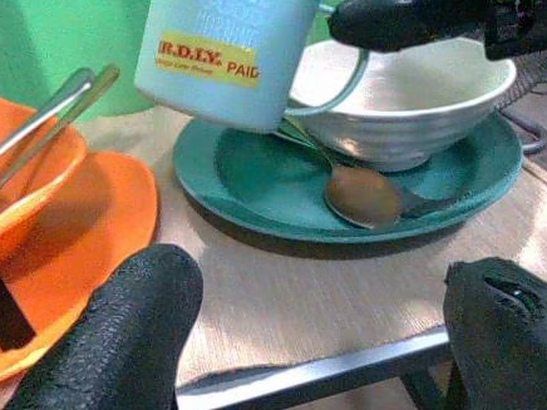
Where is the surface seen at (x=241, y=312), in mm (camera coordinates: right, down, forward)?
(-17, 56, 262)

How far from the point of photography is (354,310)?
0.261m

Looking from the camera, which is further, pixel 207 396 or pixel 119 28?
pixel 119 28

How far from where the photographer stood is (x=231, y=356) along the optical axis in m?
0.242

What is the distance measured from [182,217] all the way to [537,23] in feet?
0.700

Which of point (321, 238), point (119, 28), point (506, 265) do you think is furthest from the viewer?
point (119, 28)

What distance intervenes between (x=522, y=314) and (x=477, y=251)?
227mm

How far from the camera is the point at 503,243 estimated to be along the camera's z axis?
0.964 ft

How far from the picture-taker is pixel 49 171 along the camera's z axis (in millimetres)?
304

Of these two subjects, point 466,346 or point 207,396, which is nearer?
point 466,346

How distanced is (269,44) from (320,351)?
0.145 m

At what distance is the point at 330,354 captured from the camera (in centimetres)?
24.1

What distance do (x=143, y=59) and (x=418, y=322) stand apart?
0.609 ft

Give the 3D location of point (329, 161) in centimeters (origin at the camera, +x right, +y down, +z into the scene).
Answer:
(3.7, -2.9, 35.0)

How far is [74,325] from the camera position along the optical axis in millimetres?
69

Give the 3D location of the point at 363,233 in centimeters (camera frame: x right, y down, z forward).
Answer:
(4.7, 1.6, 26.9)

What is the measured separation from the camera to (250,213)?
0.970ft

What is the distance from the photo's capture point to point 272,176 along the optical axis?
0.348 m

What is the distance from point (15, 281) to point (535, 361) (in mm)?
278

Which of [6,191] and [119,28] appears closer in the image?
[6,191]

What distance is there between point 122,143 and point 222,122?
0.616 ft

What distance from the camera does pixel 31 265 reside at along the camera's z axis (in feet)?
0.954

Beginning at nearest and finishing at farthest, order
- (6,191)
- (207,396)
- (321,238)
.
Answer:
(207,396), (321,238), (6,191)
